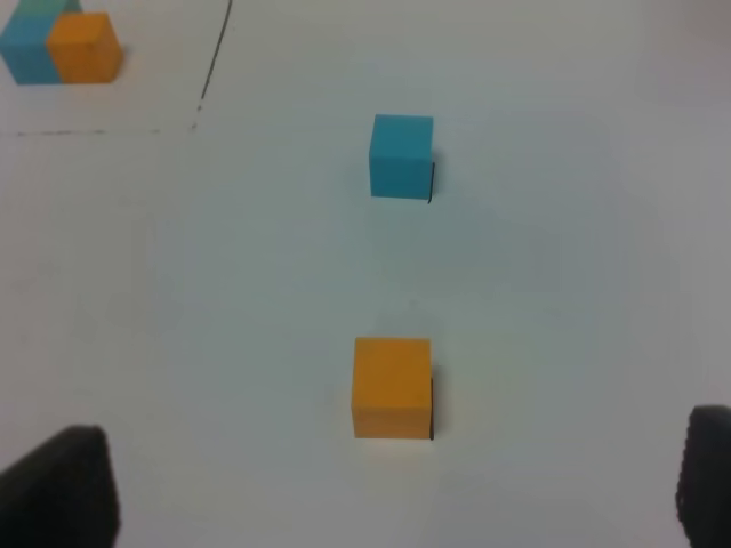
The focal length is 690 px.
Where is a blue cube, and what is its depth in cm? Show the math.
Location: (400, 154)
Endpoints: (400, 115), (400, 198)
Size in pixels = 198 - 115 = 83 px
True size ≈ 5.7 cm
Distance = focal length * true size / size in pixels = 690 * 5.7 / 83 = 47.4 cm
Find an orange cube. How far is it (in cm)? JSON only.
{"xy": [393, 386], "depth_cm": 35.9}
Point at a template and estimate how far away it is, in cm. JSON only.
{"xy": [64, 45], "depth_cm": 55.0}
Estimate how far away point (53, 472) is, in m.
0.099
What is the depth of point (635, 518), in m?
0.351
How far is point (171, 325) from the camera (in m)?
0.429
